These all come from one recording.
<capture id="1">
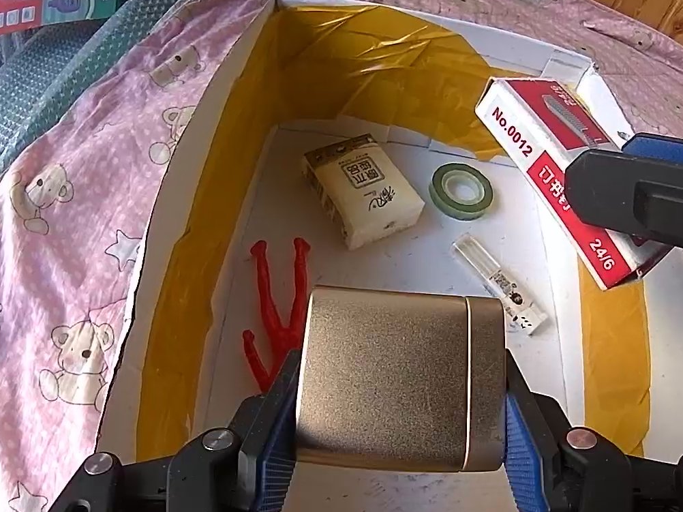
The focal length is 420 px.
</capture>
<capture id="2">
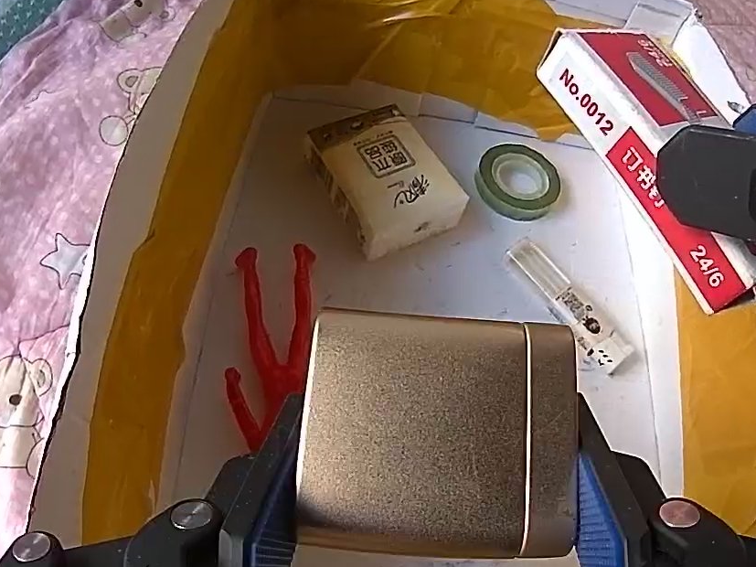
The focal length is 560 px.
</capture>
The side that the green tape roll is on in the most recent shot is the right.
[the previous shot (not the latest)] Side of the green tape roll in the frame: right.
